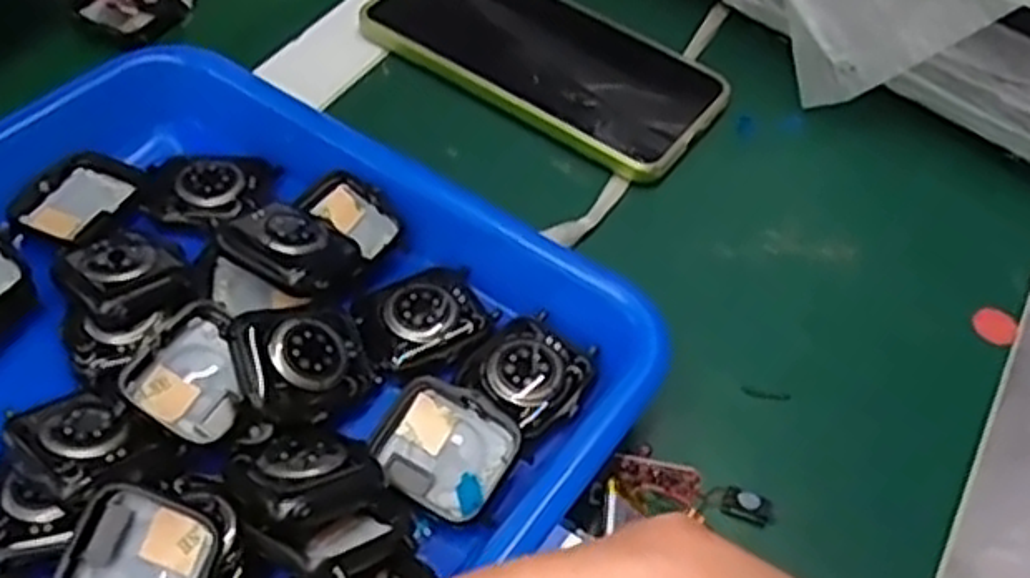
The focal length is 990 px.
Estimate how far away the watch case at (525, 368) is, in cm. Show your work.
Edge pixels: (489, 338), (577, 411)
Actual size ≈ 3.7 cm
Size in the image = √((577 − 489)² + (411 − 338)²) = 114 px
Depth = focal length × actual size / size in the image = 990 × 3.7 / 114 = 32.1 cm
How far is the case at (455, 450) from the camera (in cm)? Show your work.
Edge pixels: (392, 408), (502, 480)
Actual size ≈ 4.0 cm
Size in the image = √((502 − 392)² + (480 − 408)²) = 131 px
Depth = focal length × actual size / size in the image = 990 × 4.0 / 131 = 30.2 cm
